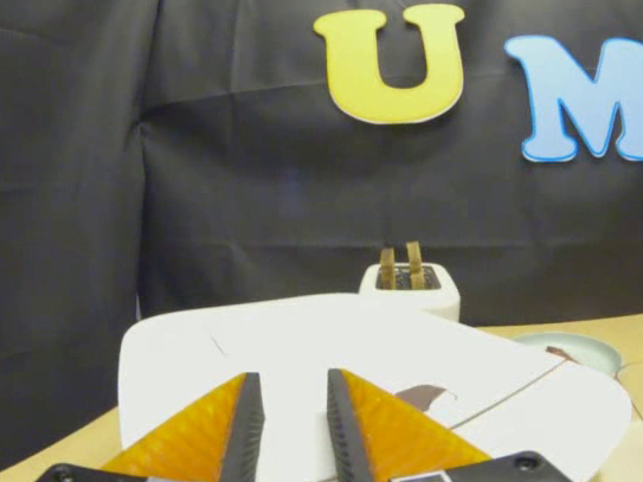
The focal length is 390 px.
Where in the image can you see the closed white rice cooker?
(373, 365)

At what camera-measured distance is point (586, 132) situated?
63.9 centimetres

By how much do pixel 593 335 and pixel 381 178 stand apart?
61.4 cm

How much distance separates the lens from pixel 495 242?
74.5 cm

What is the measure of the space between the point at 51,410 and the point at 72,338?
22.8cm

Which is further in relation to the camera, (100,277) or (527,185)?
(100,277)

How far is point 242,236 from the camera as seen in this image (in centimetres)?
88.7

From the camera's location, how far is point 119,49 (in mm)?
775

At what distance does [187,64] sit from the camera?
861mm

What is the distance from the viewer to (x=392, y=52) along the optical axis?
2.456 ft

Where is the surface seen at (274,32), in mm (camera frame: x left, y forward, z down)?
(106, 805, -588)

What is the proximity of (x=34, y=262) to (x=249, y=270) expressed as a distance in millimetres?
508

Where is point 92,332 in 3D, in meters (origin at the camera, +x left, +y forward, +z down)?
(0.559, 0.792, 0.269)

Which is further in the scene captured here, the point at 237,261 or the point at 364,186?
the point at 237,261

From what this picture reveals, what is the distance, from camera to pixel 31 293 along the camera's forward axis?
2.102 ft

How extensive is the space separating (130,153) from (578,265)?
3.704 ft

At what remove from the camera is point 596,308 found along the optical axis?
696 mm

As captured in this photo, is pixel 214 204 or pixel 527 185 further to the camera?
pixel 214 204
